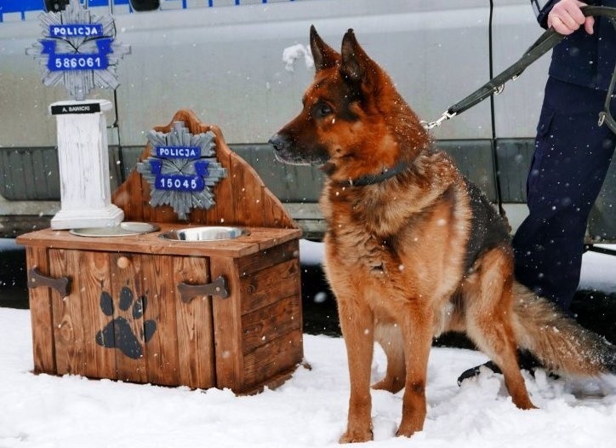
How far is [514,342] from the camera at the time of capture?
3508mm

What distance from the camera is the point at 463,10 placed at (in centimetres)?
471

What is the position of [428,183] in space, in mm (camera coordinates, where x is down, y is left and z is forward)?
(-145, -433, 3217)

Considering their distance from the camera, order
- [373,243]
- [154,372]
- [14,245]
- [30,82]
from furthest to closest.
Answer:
[14,245], [30,82], [154,372], [373,243]

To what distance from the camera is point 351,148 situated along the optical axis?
3098 mm

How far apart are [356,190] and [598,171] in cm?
112

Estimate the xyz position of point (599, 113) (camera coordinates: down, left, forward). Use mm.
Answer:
(-432, -1143, 3506)

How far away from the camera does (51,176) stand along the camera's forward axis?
5.66m

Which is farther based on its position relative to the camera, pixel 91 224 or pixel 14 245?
pixel 14 245

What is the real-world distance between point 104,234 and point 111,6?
2.00 m

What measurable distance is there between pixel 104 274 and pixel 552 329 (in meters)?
1.89

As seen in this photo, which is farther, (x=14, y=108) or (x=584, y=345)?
(x=14, y=108)

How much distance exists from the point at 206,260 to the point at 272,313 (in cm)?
41

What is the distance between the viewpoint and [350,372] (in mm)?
3270

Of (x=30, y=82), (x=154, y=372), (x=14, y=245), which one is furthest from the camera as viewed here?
(x=14, y=245)

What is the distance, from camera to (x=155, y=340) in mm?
3787

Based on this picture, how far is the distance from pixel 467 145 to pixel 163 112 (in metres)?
1.83

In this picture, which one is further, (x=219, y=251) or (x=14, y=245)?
(x=14, y=245)

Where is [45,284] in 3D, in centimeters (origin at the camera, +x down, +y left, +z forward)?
(27, 116, 395)

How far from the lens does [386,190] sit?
3.17 metres

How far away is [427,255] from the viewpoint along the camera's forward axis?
123 inches

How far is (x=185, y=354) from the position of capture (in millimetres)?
3732

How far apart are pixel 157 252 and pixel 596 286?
3138 mm
